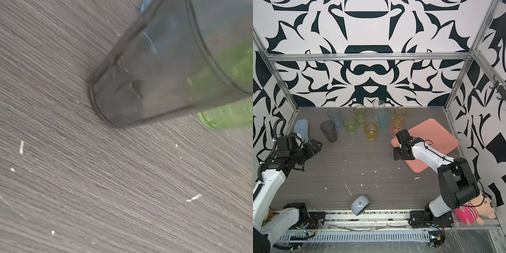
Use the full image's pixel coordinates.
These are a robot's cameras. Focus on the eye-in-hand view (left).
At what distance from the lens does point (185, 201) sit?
311 mm

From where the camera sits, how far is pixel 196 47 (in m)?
0.163

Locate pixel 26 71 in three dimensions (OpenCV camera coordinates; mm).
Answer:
(-81, -40, 249)

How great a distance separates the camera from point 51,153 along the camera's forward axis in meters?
0.245

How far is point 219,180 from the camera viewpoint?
0.347 m

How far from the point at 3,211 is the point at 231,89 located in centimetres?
17.3

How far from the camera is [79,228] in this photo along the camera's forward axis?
0.795ft

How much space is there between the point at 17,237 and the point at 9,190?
0.034 metres

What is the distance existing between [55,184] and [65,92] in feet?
0.245

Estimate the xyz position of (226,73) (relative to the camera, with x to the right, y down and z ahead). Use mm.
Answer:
(52, -25, 165)

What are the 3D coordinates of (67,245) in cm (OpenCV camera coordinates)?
(-4.8, 9.1, 23.4)

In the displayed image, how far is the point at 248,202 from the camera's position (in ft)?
1.210

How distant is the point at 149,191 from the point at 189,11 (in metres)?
0.172

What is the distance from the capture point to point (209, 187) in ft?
1.098

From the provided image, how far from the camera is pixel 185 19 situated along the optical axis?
0.162 m

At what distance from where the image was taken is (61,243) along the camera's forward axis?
23.1cm

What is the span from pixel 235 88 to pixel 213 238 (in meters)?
0.207
